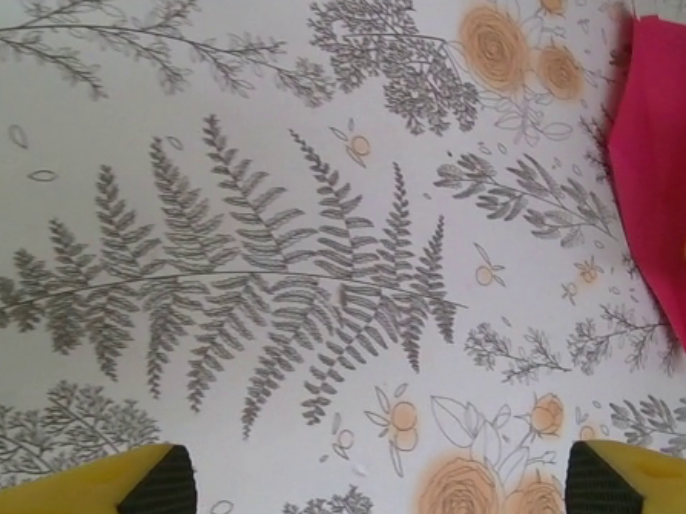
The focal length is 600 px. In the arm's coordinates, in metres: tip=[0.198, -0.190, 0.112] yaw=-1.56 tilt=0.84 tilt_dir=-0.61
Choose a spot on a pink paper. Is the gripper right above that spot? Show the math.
Pink paper: at (682, 109)
Where the gripper would land: (194, 422)
Error right in the picture ~ 0.253 m
Error up in the picture ~ 0.150 m
Picture right, in the arm's axes = (cos(yaw), sin(yaw)) = (cos(-1.56), sin(-1.56)) = (0.011, -1.000)
Picture up, in the arm's axes = (-sin(yaw), cos(yaw)) = (1.000, 0.011)
Move = error right * picture right + error up * picture up = 0.253 * (0.011, -1.000) + 0.150 * (1.000, 0.011) = (0.153, -0.251) m
New position = tip + move = (0.198, -0.190) + (0.153, -0.251) = (0.351, -0.441) m
Distance to move = sqrt(0.153**2 + (-0.251)**2) = 0.294 m
Lined up (within 0.02 m)? 0.294 >= 0.02, so no
